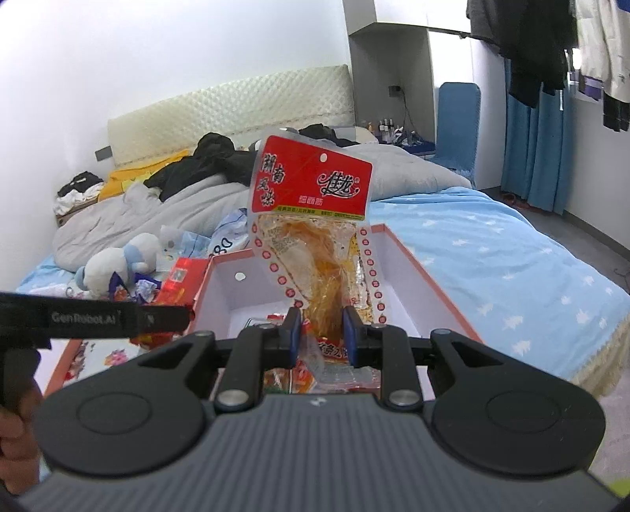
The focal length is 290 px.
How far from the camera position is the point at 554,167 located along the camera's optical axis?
1.495 meters

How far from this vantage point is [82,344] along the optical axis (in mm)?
438

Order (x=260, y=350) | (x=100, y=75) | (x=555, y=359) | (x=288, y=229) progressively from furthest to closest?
1. (x=100, y=75)
2. (x=555, y=359)
3. (x=288, y=229)
4. (x=260, y=350)

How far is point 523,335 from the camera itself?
1.129ft

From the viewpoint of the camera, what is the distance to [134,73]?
4.997 feet

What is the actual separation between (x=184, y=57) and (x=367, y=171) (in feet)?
6.973

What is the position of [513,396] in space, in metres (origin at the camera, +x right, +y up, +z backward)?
(0.044, -0.034, -0.048)

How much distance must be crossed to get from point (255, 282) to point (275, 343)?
16.57 inches

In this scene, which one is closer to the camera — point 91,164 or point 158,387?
point 158,387

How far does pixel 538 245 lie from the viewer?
546mm

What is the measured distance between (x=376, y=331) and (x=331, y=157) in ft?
0.322

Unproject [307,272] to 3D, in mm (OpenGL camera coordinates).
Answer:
(-6, -14, -147)

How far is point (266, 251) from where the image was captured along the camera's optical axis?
148 millimetres

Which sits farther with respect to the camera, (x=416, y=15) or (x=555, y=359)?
(x=416, y=15)

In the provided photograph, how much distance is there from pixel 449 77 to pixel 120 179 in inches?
88.15

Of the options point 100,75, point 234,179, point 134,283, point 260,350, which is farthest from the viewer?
point 100,75

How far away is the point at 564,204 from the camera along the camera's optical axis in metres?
1.549

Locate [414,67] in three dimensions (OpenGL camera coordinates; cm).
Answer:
(64.4, 119.7, -164.7)

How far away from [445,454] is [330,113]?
6.866 feet

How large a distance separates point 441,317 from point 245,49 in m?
2.067

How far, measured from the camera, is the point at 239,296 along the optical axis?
1.663 ft

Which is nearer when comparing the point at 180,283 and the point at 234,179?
the point at 180,283

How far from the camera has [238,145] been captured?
183.5cm
